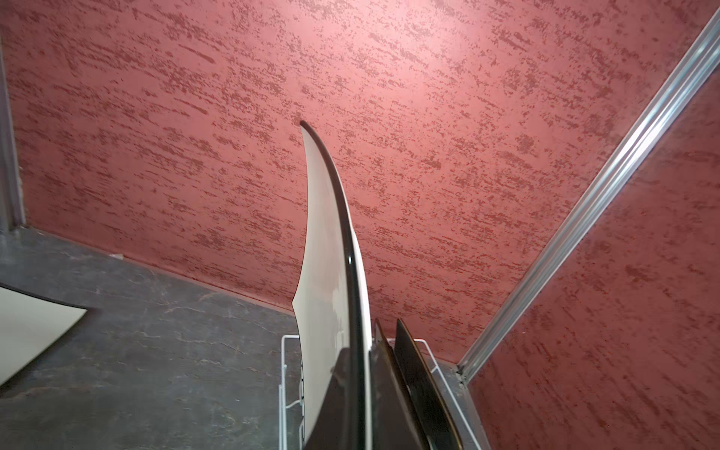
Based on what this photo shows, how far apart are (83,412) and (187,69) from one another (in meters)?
0.535

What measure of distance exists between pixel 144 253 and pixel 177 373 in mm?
320

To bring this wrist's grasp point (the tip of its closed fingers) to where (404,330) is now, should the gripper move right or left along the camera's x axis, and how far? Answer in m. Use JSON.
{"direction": "right", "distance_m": 0.088}

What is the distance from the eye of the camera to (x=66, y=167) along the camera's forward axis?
21.38 inches

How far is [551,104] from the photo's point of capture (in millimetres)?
485

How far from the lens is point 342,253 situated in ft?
0.372

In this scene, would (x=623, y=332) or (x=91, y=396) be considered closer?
(x=91, y=396)

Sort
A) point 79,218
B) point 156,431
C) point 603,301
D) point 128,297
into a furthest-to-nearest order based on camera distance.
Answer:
1. point 79,218
2. point 128,297
3. point 603,301
4. point 156,431

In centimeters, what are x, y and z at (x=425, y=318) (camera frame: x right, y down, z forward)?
(19.1, 25.5, 69.1)

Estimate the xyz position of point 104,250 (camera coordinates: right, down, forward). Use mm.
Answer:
(-599, 70, 603)

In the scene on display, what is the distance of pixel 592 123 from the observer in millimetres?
502

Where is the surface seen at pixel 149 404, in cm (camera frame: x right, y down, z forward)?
(-32.6, 27.5, 40.0)

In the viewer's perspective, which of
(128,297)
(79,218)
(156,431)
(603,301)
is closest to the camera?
(156,431)

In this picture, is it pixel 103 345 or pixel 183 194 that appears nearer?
pixel 103 345

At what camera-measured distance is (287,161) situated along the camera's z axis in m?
0.525

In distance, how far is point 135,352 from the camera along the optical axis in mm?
452

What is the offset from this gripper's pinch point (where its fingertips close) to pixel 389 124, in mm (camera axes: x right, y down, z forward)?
(66, -223, 400)

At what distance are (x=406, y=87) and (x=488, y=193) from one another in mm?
277

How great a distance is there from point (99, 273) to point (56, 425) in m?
0.293

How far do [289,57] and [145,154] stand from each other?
36.0cm

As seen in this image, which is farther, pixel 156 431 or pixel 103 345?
pixel 103 345

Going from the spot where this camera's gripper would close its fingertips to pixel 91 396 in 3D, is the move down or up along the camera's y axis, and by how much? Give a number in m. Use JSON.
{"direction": "down", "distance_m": 0.201}

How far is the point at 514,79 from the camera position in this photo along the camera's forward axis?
0.465 m

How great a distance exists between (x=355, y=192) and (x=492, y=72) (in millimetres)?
328

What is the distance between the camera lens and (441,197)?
555mm

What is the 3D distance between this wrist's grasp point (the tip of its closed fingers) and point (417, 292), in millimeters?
600

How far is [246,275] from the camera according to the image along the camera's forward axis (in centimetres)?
64.2
